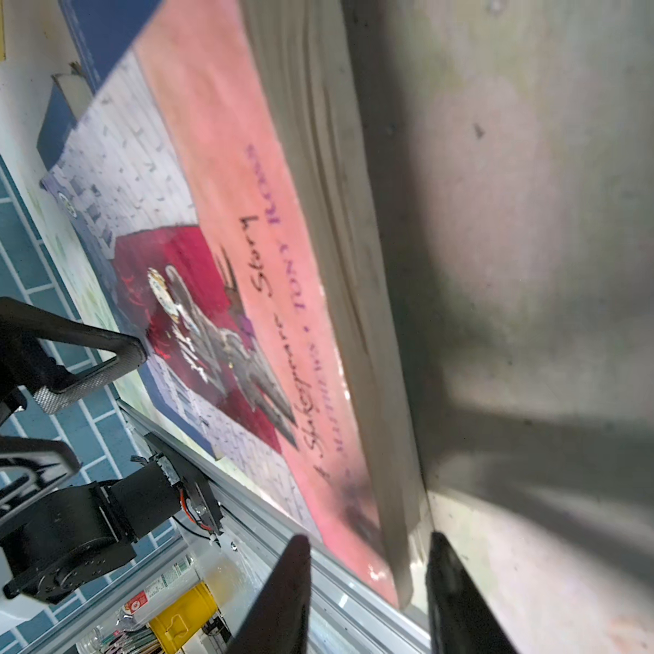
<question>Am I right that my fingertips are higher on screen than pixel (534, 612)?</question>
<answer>Yes</answer>
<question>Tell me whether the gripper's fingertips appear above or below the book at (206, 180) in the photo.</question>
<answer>Below</answer>
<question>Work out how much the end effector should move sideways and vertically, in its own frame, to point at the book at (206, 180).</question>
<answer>0.032 m left, then 0.081 m up</answer>
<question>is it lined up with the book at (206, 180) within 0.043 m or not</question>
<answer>No</answer>
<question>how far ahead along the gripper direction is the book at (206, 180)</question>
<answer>0.023 m</answer>
